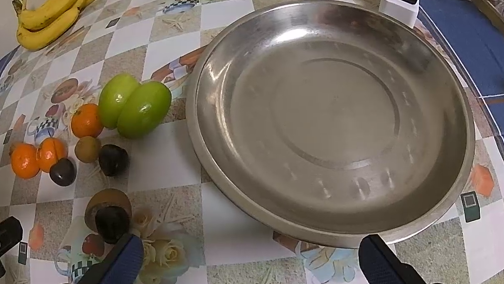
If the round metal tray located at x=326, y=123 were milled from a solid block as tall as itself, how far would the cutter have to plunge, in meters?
About 0.032 meters
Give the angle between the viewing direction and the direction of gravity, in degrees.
About 29°
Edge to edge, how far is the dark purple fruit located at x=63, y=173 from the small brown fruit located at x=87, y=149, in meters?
About 0.011 meters
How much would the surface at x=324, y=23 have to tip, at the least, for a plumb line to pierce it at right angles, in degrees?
About 53°
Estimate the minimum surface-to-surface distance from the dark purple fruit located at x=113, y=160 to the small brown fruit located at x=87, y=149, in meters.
About 0.016 meters
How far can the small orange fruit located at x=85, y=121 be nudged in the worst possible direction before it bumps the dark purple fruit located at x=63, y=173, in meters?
About 0.023 meters
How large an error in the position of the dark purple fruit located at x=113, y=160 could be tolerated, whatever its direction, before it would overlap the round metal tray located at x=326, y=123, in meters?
About 0.065 meters
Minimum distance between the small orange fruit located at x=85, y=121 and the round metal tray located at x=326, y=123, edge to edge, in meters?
About 0.102 meters
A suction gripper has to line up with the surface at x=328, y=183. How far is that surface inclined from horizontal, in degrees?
About 1°
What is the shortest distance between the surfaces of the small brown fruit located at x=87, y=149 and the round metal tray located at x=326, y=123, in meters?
About 0.099 meters
